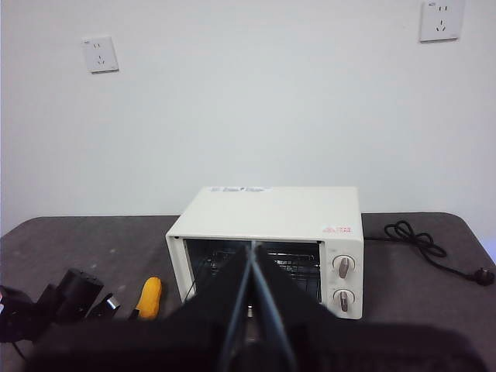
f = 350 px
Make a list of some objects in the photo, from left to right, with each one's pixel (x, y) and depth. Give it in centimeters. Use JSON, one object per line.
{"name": "white wall socket", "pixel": [99, 53], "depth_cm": 95.5}
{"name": "white toaster oven", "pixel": [315, 234], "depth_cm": 60.3}
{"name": "black power cord", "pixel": [401, 231], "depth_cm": 90.6}
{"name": "white wall socket", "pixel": [441, 19], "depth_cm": 81.4}

